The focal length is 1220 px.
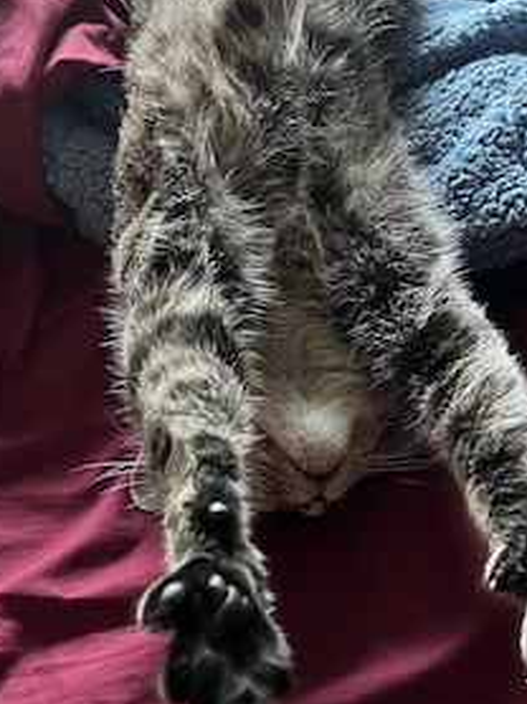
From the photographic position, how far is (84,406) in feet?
3.46

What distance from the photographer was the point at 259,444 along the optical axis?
3.31ft

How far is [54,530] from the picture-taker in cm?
99

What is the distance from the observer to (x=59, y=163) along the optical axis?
1115 mm

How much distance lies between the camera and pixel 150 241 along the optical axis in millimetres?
1065

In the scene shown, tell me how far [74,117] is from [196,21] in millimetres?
153

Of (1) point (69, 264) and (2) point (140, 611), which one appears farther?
(1) point (69, 264)

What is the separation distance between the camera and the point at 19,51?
111cm

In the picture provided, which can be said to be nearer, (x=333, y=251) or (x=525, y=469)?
(x=525, y=469)

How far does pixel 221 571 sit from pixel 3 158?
1.56 ft

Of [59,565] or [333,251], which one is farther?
[333,251]

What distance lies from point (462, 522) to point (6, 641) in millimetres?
350

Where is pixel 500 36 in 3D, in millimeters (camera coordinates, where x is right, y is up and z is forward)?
(235, 312, 1180)

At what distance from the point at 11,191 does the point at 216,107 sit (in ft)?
0.67

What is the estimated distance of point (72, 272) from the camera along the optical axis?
1171mm

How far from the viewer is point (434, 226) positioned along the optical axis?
108cm

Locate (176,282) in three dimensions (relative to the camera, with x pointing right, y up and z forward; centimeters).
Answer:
(-8, 6, 106)

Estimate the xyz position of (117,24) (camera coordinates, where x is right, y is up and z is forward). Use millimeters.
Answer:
(-148, 331, 1215)

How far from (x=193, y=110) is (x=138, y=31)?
5.6 inches

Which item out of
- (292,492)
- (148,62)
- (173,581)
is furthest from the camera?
(148,62)

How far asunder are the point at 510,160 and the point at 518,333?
154 mm

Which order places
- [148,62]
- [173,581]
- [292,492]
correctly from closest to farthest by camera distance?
[173,581] → [292,492] → [148,62]

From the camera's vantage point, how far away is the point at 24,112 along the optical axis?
109cm
